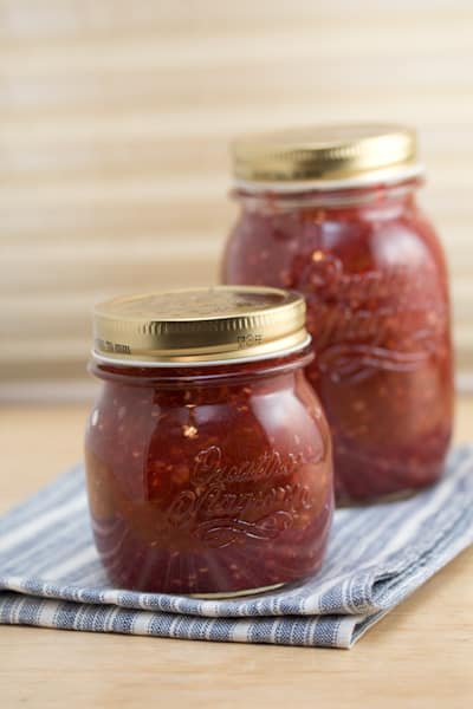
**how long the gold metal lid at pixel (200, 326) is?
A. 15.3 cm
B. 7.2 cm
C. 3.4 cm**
B

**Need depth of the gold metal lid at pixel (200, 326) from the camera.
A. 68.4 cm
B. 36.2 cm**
A

